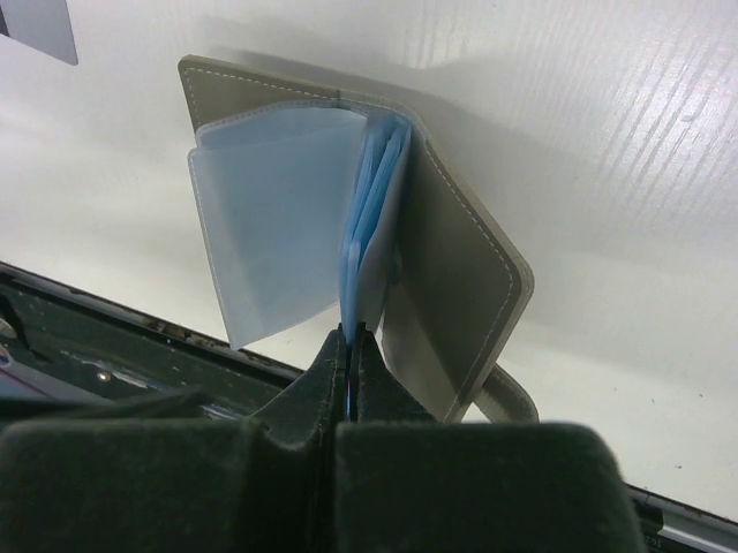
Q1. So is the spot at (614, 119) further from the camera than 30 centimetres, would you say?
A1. No

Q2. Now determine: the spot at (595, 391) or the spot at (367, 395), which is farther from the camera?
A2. The spot at (595, 391)

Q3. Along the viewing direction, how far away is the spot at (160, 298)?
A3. ~29.6 centimetres

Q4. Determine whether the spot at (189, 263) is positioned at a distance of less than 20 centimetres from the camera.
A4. No

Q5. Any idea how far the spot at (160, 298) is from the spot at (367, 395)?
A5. ~24.9 centimetres

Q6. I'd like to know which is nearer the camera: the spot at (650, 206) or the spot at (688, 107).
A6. The spot at (688, 107)

